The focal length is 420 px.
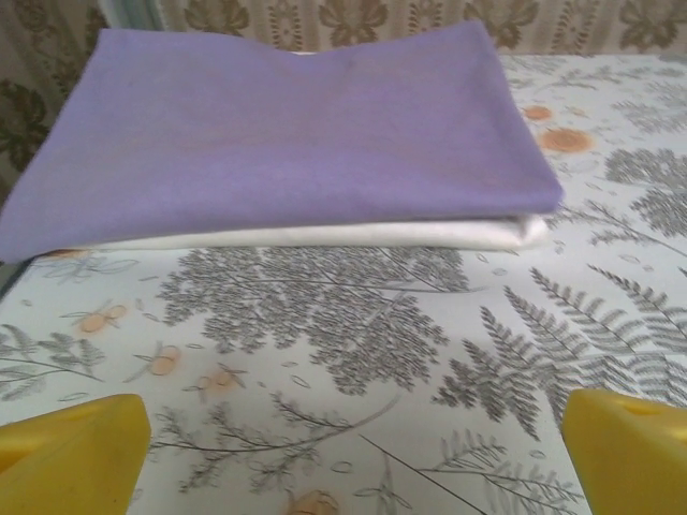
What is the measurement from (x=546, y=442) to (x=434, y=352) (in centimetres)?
5.4

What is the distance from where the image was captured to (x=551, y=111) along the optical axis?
1.027 ft

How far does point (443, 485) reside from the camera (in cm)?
14.7

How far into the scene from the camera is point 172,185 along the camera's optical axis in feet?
0.649

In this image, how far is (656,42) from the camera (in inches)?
15.52

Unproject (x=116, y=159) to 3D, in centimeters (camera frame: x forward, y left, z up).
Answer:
(23.3, 13.0, 5.6)

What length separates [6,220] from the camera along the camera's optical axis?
0.230 meters

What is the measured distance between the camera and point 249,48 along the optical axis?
0.323m

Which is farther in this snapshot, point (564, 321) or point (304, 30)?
point (304, 30)

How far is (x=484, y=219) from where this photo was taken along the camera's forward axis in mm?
206

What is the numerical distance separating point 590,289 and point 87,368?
23.8cm

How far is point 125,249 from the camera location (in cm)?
23.5

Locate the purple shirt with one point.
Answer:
(291, 129)

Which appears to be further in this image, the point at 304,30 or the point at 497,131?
the point at 304,30

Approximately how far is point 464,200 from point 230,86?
197 mm

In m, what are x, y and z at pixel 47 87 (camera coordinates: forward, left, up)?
(0.337, 0.244, 0.139)

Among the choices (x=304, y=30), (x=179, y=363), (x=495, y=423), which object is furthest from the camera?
(x=304, y=30)

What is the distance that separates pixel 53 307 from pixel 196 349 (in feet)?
0.281
